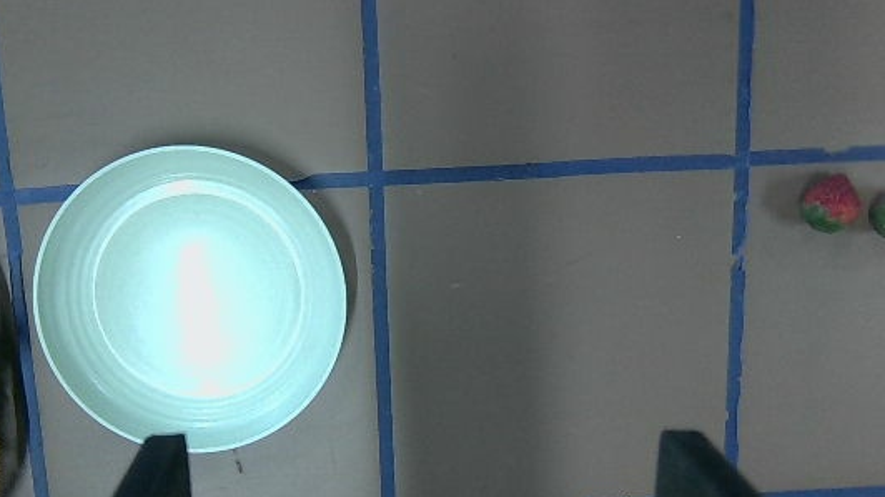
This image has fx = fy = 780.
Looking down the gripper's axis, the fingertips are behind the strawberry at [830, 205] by 33.9 cm.
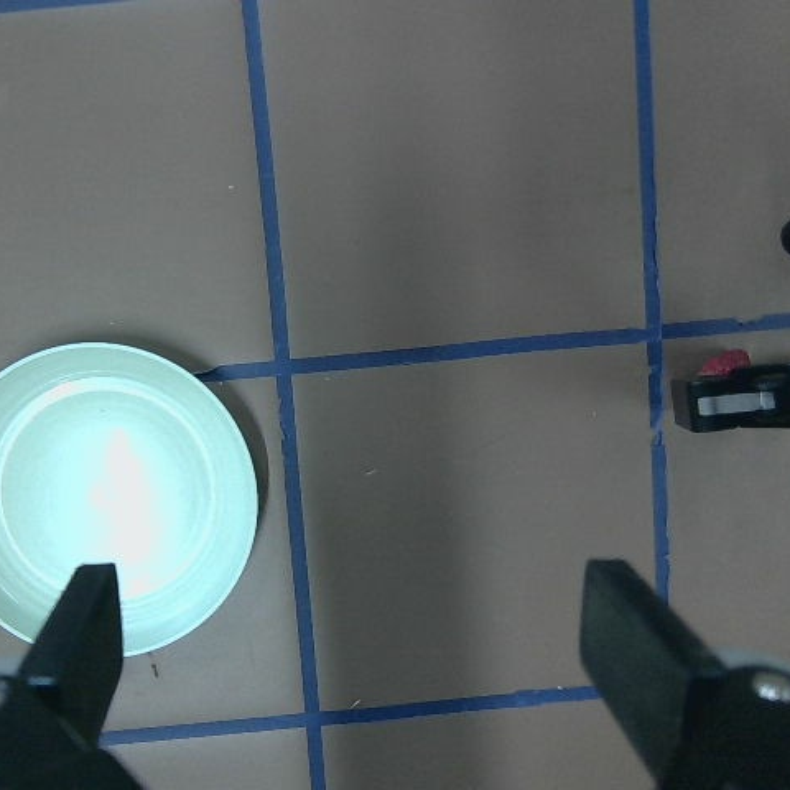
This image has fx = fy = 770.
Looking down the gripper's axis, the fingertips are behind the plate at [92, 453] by 32.0 cm.
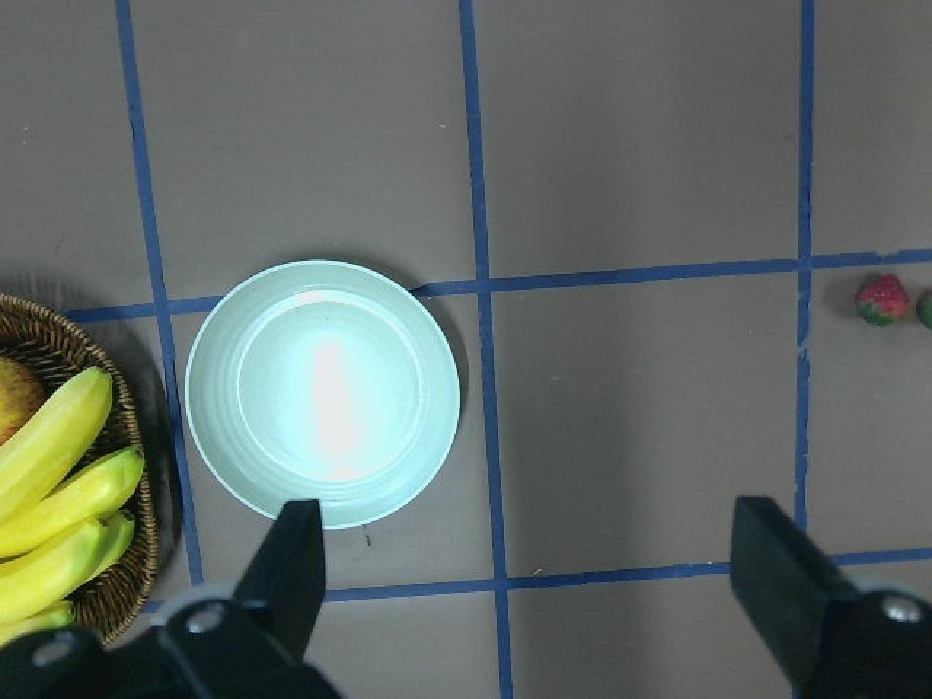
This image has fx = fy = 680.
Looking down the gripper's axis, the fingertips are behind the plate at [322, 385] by 34.0 cm.
